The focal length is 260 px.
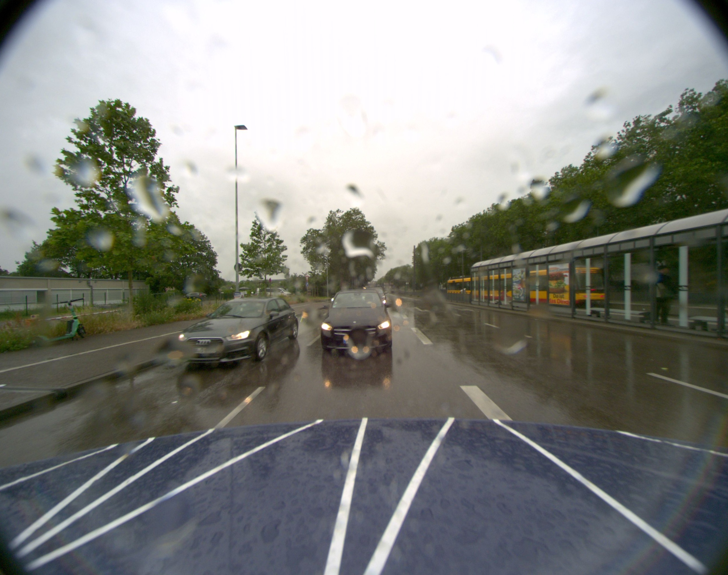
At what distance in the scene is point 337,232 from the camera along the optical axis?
47.1m

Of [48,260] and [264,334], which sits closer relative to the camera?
[264,334]

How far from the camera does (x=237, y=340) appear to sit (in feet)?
17.0

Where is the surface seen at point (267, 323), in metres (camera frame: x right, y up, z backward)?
(-2.42, -0.81, -6.31)

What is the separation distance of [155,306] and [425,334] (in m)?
12.1

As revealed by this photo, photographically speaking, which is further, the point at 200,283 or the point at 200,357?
the point at 200,283

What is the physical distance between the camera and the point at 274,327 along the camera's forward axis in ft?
21.5

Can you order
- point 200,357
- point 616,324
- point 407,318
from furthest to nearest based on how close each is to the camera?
point 407,318 → point 616,324 → point 200,357

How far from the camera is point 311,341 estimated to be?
8453 millimetres

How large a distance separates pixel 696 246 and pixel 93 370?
1422cm

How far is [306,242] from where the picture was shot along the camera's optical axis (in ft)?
169

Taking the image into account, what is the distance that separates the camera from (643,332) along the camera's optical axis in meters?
7.66

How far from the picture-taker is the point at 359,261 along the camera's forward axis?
159 ft

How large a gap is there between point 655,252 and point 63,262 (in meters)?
72.8

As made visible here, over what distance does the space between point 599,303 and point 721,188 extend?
1503cm

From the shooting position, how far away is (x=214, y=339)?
5.16m

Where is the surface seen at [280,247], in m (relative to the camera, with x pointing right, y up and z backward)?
(-7.72, 3.87, -23.20)

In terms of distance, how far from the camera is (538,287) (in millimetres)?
12173

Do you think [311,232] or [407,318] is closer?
[407,318]

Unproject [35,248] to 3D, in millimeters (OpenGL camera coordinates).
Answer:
(-60924, 7717, -47246)

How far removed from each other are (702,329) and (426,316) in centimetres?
936

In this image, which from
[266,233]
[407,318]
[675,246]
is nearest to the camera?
[675,246]

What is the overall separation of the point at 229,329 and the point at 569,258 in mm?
12334
